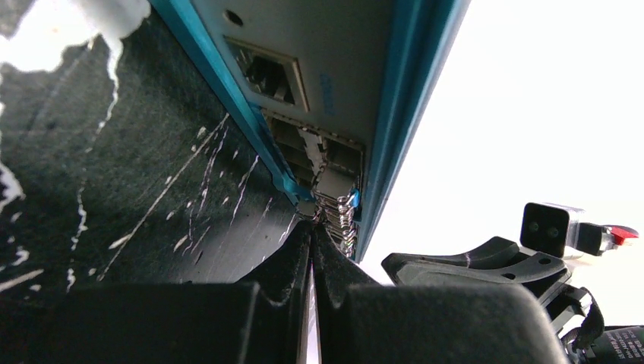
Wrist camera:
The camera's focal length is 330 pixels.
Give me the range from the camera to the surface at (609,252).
~250 mm
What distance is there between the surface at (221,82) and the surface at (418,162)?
~728 mm
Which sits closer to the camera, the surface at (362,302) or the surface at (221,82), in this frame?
the surface at (362,302)
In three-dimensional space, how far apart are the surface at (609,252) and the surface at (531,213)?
~58 mm
